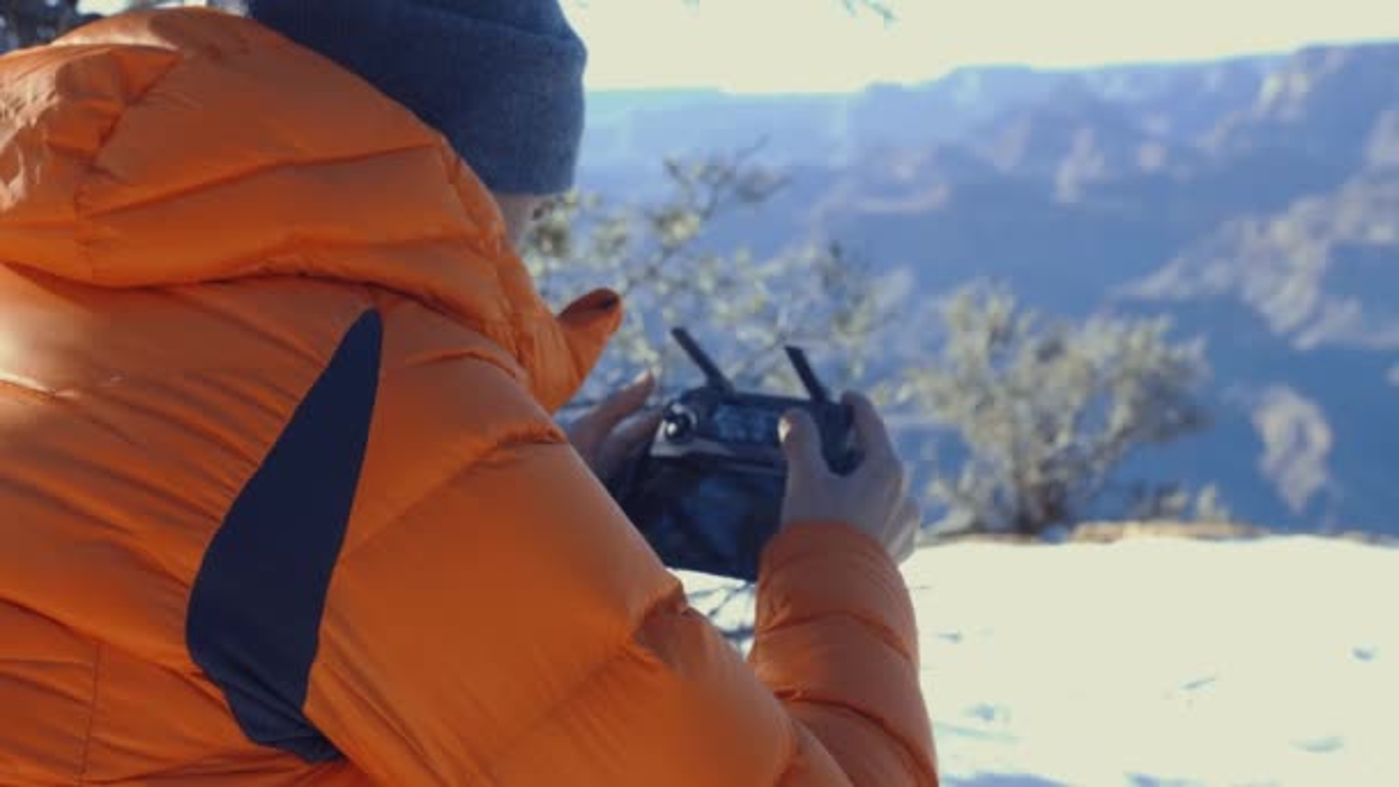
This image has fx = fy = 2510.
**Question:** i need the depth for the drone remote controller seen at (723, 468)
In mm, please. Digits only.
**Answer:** 1784

